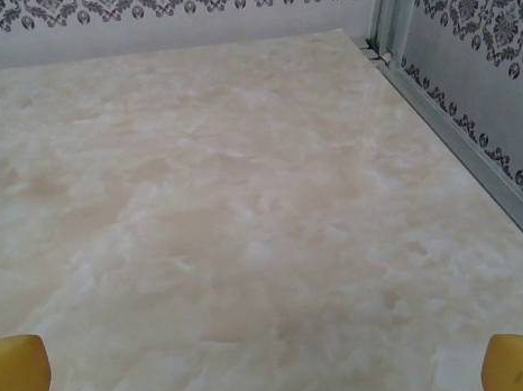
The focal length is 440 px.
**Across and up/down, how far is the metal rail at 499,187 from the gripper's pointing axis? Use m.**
right: 0.214 m and down: 0.096 m

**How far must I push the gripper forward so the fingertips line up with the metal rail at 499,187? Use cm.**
approximately 28.9 cm

